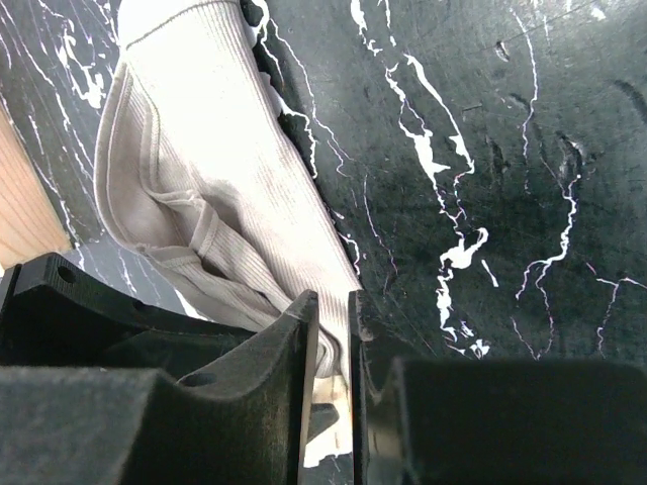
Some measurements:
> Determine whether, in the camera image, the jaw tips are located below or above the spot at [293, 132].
below
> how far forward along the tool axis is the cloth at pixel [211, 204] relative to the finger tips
74 mm
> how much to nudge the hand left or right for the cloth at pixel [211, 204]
left by 61 mm
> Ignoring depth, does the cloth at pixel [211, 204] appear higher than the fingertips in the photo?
yes
